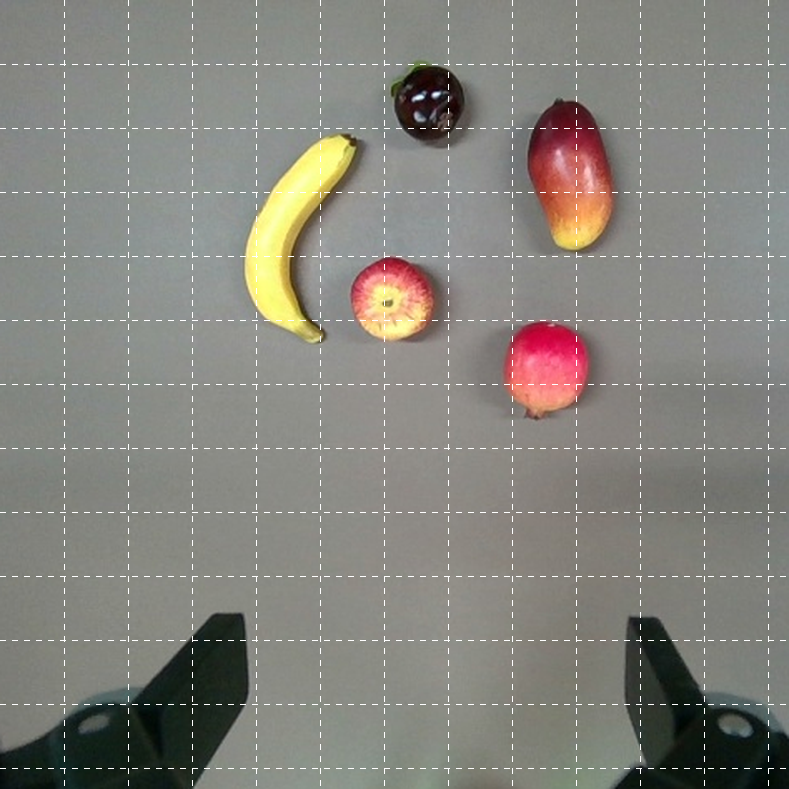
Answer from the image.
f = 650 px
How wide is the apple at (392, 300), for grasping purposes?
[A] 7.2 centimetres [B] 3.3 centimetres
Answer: [A] 7.2 centimetres
